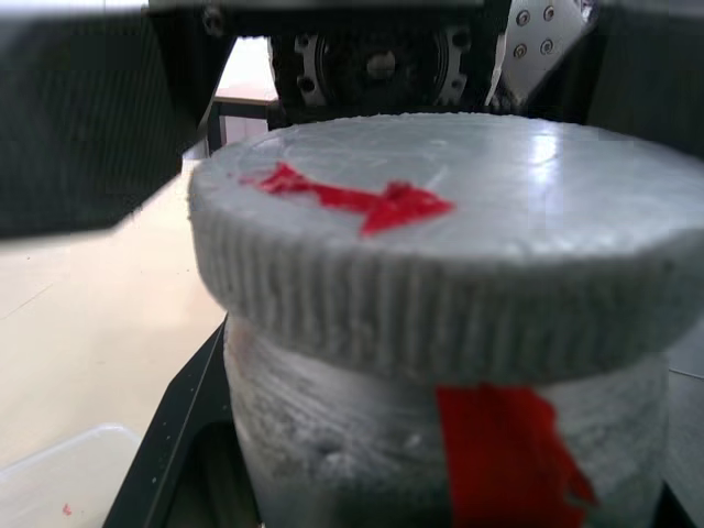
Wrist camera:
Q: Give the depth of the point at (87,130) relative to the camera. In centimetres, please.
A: 6.7 cm
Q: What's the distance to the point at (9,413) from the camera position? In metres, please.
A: 0.252 m
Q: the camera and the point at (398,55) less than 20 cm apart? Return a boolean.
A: true
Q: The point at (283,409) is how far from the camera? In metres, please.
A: 0.060 m
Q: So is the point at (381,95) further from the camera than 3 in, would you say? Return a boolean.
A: true
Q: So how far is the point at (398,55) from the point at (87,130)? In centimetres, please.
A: 7.2 cm
